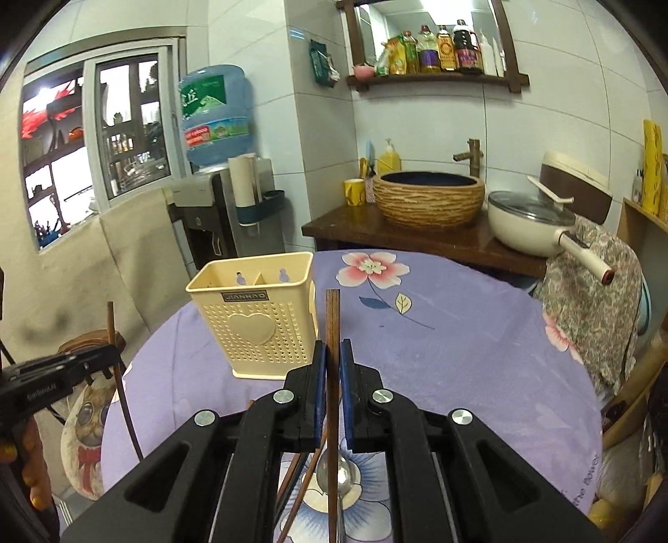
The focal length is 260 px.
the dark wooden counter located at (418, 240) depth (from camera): 26.7 inches
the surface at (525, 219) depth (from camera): 18.8 inches
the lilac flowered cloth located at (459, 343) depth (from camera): 13.3 inches
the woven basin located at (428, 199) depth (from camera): 25.1 inches
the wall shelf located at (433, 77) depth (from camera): 27.6 inches
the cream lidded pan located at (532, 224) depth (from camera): 18.4 inches
